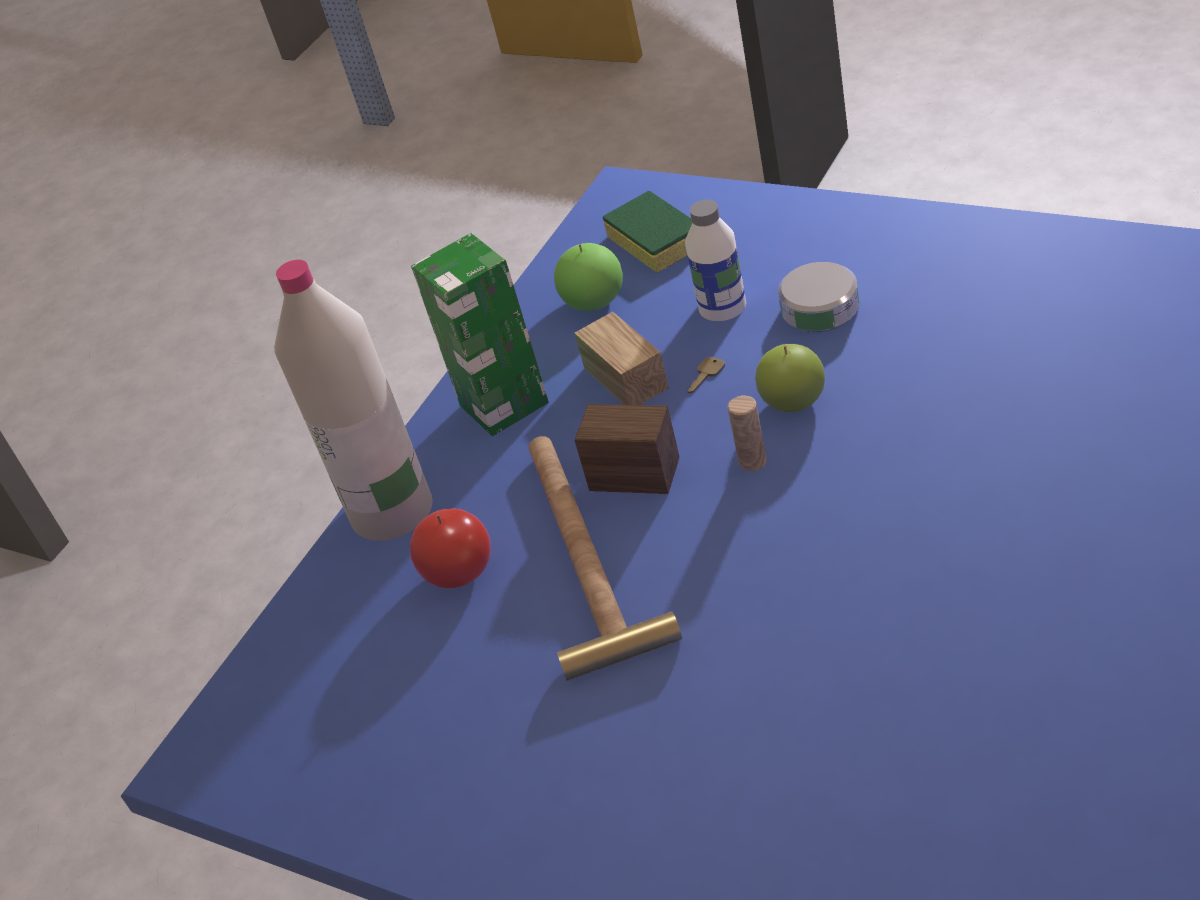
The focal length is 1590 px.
* **range the block @ <627, 448> to point <524, 666>:** 0.24 m
* **measured distance the can @ <818, 296> to the bottle @ <349, 408>:** 0.52 m
* **closest to lens, the sponge @ <649, 230> or the bottle @ <349, 408>:** the bottle
* **depth difference (the can @ <818, 296> farther than point <524, 666>):** 0.25 m
